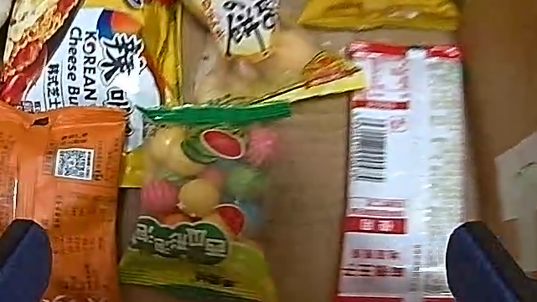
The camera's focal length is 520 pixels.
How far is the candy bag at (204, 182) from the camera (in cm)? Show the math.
Actual size ≈ 8.8 cm
Edges: (197, 296), (210, 106)
Size in the image = √((210 - 197)² + (296 - 106)²) = 190 px
Distance = focal length × actual size / size in the image = 520 × 8.8 / 190 = 24.1 cm
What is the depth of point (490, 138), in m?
0.216
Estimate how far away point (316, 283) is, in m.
0.220
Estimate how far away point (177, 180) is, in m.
0.220
